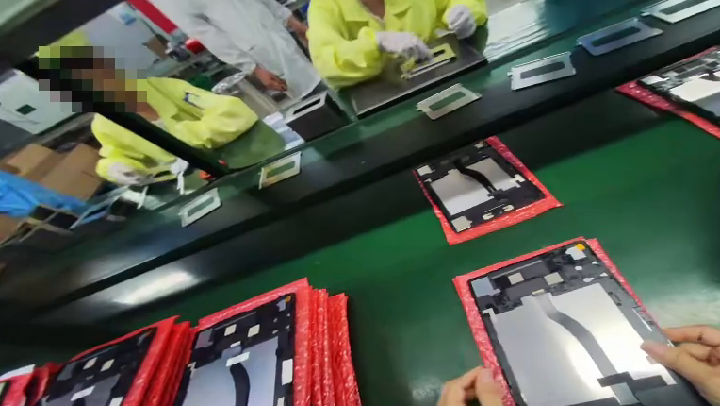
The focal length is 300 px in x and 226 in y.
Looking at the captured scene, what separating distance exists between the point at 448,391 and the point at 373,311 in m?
0.197

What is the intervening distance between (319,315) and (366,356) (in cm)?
10.2

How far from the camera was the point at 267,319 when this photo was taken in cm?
39.9

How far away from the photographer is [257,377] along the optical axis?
32.6 cm

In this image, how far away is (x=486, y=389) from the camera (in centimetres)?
21.8

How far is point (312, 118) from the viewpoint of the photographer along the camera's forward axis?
3.149ft

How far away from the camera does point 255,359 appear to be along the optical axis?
35.0cm

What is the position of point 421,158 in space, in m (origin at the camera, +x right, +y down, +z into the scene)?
(0.136, -0.125, 0.670)

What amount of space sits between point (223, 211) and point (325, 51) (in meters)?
0.687

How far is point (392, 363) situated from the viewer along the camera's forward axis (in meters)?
0.350

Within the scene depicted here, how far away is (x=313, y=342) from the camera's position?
0.346 meters

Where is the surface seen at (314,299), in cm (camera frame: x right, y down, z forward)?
(-6.2, 17.1, 40.8)

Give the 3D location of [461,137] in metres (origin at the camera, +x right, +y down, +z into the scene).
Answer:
(0.217, -0.185, 0.655)

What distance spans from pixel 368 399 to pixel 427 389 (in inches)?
3.20

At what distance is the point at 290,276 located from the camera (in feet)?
1.893

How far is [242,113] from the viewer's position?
4.102 ft
